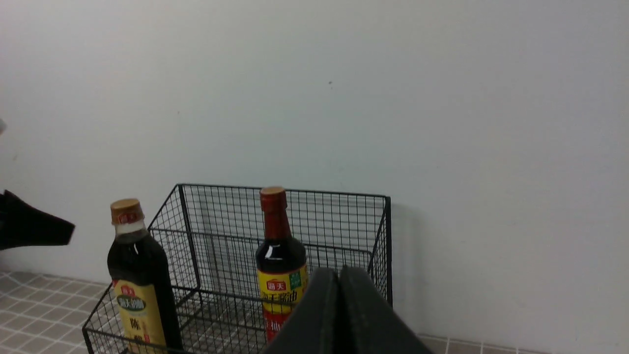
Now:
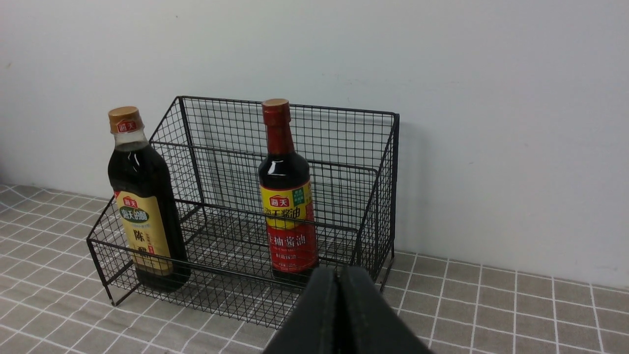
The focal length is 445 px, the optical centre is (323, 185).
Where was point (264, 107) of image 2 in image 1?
[262, 195]
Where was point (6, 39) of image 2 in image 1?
[14, 132]
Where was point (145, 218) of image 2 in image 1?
[142, 306]
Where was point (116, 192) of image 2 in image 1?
[114, 281]
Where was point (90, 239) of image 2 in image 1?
[86, 328]
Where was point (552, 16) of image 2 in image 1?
[525, 106]
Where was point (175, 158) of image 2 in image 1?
[173, 244]
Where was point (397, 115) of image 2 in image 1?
[388, 198]
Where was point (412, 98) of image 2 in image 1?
[401, 181]
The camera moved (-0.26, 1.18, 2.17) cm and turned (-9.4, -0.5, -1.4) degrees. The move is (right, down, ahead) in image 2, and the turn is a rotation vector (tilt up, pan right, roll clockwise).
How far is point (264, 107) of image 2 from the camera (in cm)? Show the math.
Same point in image 1: (262, 195)
Lens distortion: small
Without the rotation = (262, 195) rotated by (9.4, 0.5, 1.4) degrees = (266, 120)
Parallax in y = 120 − 107 = 13 px
Pixels from centre = 120 − 185 = -65 px
Depth = (focal length × move down − pixels from centre × move ahead) ÷ parallax = (445 × 1.18 − (-65) × 2.17) ÷ 13 = (525.1 − (-141.05)) ÷ 13 = 666.15 ÷ 13 = 51.2 cm
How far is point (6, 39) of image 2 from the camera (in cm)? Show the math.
Same point in image 1: (14, 132)
Lens distortion: small
Without the rotation = (14, 132) rotated by (9.4, 0.5, 1.4) degrees = (11, 49)
Parallax in y = 49 − 39 = 10 px
Pixels from centre = 49 − 185 = -136 px
Depth = (focal length × move down − pixels from centre × move ahead) ÷ parallax = (445 × 1.18 − (-136) × 2.17) ÷ 10 = (525.1 − (-295.12)) ÷ 10 = 820.22 ÷ 10 = 82.0 cm
